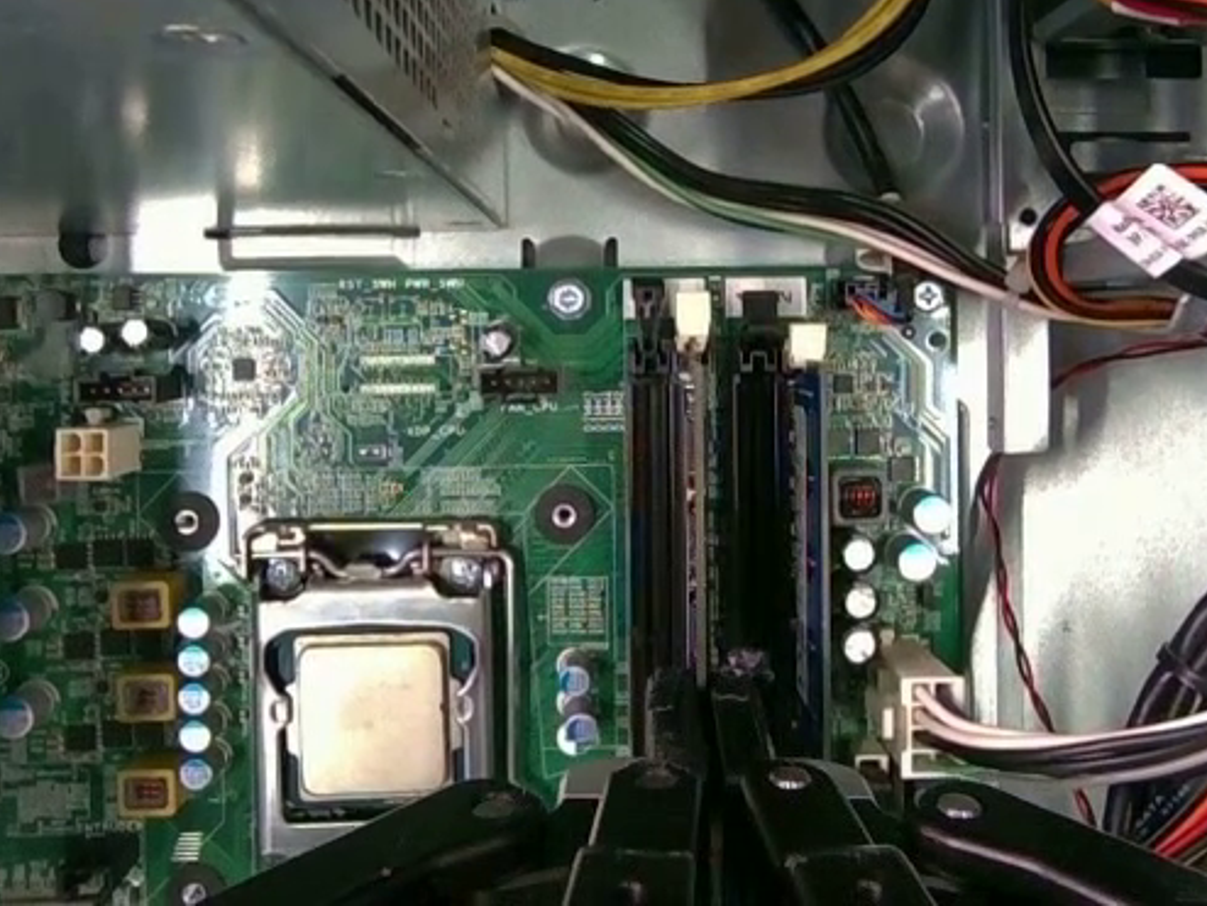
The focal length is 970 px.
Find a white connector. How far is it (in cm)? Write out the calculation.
Pixel: (910, 672)
Edges: (903, 777), (922, 644)
Size in the image = sqrt((922 - 903)^2 + (777 - 644)^2) = 134 px
Physical size ≈ 2.4 cm
Depth = focal length * physical size / size in the image = 970 * 2.4 / 134 = 17.4 cm
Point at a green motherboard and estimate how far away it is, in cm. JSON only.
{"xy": [252, 558], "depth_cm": 19.0}
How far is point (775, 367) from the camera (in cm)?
18.3
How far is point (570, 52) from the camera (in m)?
0.206
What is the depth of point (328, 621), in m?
0.188
